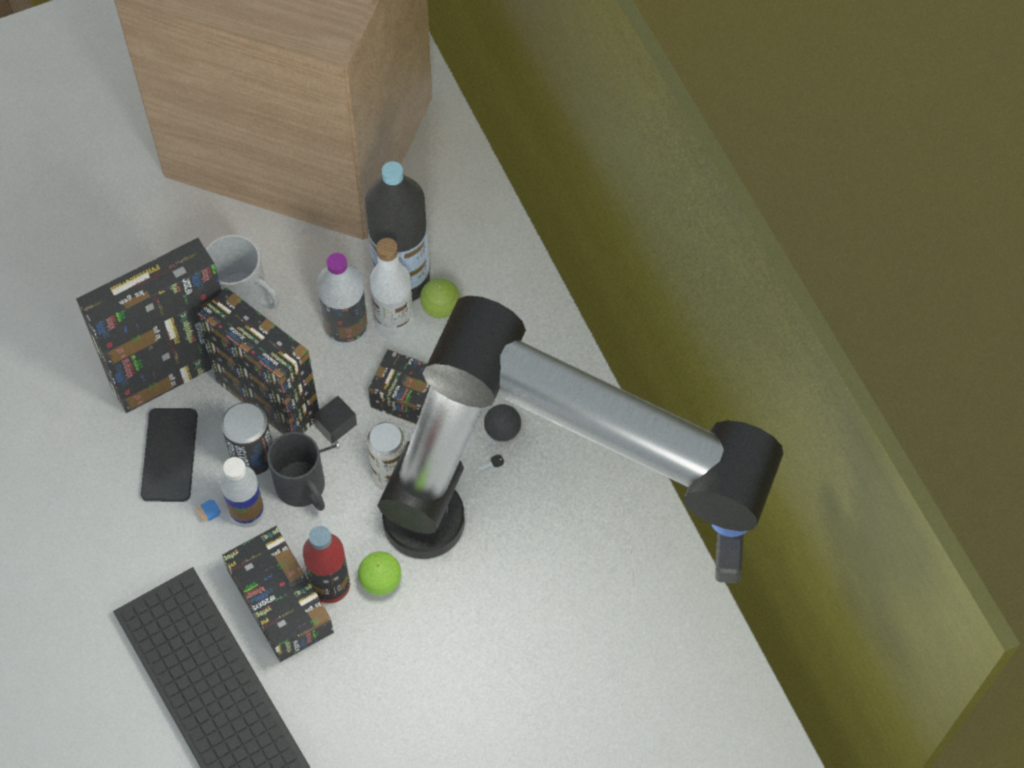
Roughly how far is the ball at (502, 422) from the bottle at (342, 302) in the actual scene? A rough figure will do.
Answer:
They're about 1 foot apart.
What distance is the box at (153, 324) from the camera at? A rough figure will do.
Answer:
Estimated at 9 feet.
Where along the depth axis is the bottle at (342, 302), counting from the camera? A rough figure will do.
Answer:
It's 9 feet away.
In this picture, how far from the camera is the ball at (502, 422)? A rough figure will do.
Answer:
Estimated at 9 feet.
Can you tell how far the point at (352, 311) is from the camera? A rough figure will do.
Answer:
I'd say 9 feet.
Give me the range from the camera to the point at (249, 300). A rough figure will do.
Answer:
Close to 10 feet.
